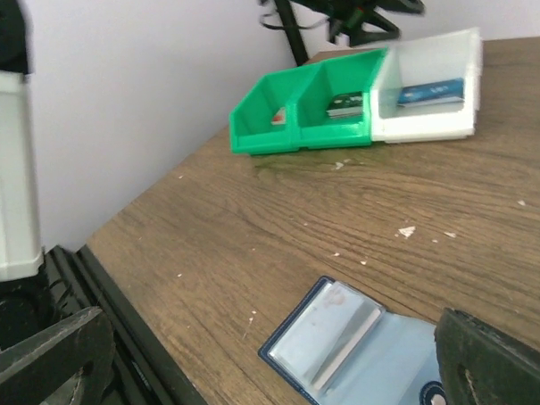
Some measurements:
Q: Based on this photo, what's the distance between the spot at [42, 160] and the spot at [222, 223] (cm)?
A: 37.1 cm.
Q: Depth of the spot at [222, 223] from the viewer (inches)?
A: 20.1 in.
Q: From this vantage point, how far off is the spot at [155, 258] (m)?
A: 0.511 m.
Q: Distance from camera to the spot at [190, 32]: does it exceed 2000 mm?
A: No.
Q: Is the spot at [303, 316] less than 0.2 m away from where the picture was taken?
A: No.
